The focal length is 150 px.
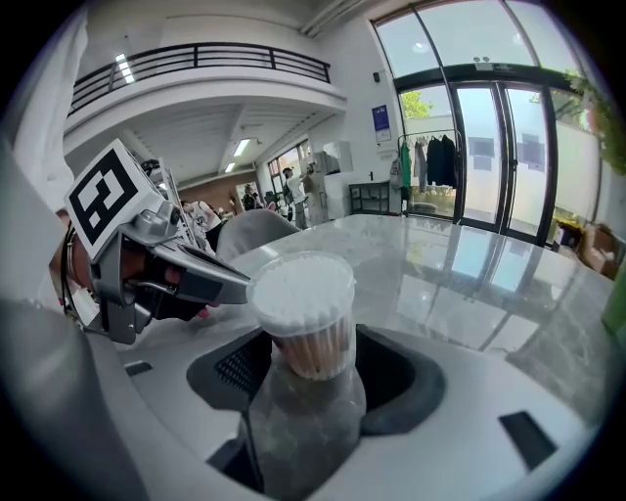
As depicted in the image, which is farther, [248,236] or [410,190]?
[410,190]

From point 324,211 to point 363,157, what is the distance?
1512 mm

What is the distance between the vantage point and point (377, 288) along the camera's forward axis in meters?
0.166

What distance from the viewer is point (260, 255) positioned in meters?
0.305

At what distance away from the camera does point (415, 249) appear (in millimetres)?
227

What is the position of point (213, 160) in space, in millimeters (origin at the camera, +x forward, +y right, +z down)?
(3937, -3318, -3177)

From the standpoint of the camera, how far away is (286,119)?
9.217 feet

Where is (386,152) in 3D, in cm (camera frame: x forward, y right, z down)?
(212.7, 131.2, -181.2)

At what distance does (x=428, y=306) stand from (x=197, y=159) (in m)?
5.623

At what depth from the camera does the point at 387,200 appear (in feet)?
8.252

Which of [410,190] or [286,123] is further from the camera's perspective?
[286,123]

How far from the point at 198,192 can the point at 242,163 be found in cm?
206.9

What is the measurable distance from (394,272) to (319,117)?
4105 mm

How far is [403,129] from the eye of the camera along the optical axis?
1.863 m

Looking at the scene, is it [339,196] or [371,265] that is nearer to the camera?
[371,265]

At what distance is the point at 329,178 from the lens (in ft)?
9.567

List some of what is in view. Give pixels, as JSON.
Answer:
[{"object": "lid", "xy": [302, 283]}]

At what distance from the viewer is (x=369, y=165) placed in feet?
8.250
